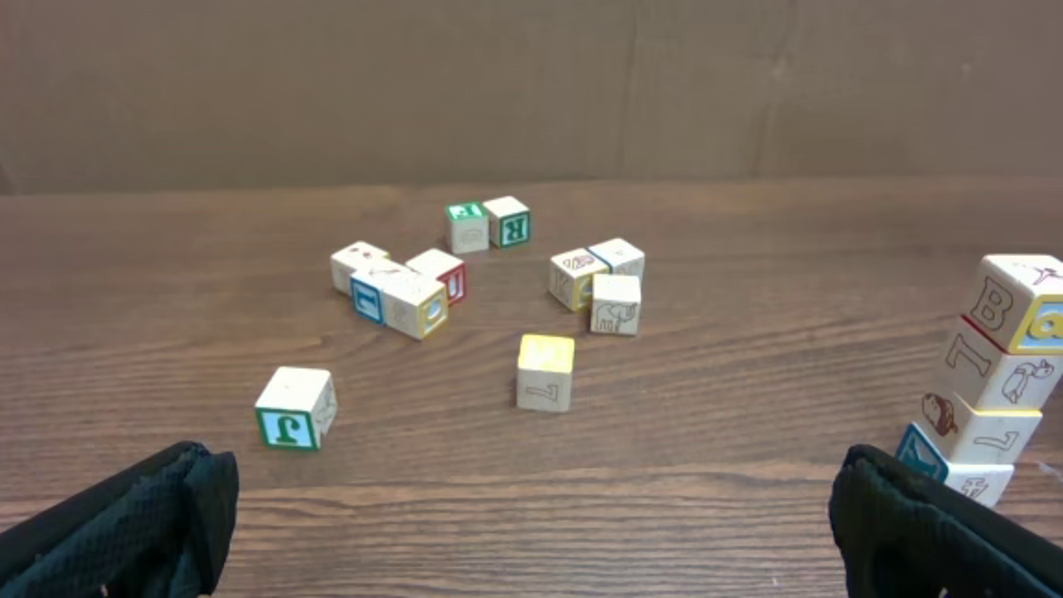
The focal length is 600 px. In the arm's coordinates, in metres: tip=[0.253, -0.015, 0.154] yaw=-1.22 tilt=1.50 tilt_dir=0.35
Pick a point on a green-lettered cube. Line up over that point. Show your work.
Green-lettered cube: pixel (297, 402)
Where the gripper would land: below the picture
Gap right in the picture ≈ -0.104 m
Gap up in the picture ≈ 0.161 m
Picture right, in the arm's axes = (cos(yaw), sin(yaw)) = (cos(-1.22), sin(-1.22)) = (0.344, -0.939)
Picture up, in the arm's axes = (-sin(yaw), cos(yaw)) = (0.939, 0.344)
Move = gap right · picture right + gap up · picture up = -0.104 · (0.344, -0.939) + 0.161 · (0.939, 0.344) = (0.115, 0.153) m
Target = tip + move = (0.253, -0.015) + (0.115, 0.153) = (0.368, 0.138) m
Length of the move = √(0.115² + 0.153²) = 0.191 m
Lined up before moving (within 0.02 m)? 0.191 ≥ 0.02, so no
